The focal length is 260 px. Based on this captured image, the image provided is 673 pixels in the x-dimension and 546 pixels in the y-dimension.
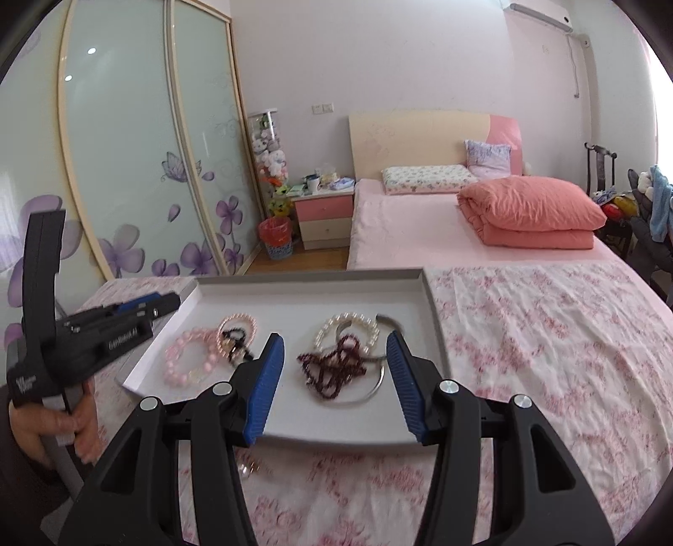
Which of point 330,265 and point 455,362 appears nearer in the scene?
point 455,362

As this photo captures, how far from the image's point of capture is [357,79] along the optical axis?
1.62 m

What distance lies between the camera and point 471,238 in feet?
3.37

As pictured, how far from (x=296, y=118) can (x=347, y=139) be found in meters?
0.46

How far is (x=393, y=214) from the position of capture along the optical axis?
1.33 meters

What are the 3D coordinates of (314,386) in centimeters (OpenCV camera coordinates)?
(-1.9, 10.0, 21.2)

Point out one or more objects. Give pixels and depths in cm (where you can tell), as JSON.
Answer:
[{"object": "pearl bracelet", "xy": [345, 318]}, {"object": "dark red bead necklace", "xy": [336, 368]}, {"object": "shallow grey tray", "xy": [311, 276], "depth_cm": 32.5}, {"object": "flowered cloth", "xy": [525, 336], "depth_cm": 21.6}, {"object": "small blurred trinket", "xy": [248, 466], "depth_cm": 15.1}]

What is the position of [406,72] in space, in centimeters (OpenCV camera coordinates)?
(55.0, -157.4, 153.2)

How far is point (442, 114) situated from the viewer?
1628 mm

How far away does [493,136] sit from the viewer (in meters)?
1.61

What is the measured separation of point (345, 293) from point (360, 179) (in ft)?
6.00

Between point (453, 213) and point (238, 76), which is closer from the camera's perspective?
point (453, 213)

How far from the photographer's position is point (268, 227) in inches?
77.87

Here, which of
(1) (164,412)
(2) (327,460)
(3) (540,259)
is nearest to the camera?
(1) (164,412)

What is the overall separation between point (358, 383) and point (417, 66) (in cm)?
223.3

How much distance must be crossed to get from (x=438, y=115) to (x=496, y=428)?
2.16 metres

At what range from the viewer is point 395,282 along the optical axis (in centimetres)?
30.6

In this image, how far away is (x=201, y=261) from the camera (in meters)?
1.44
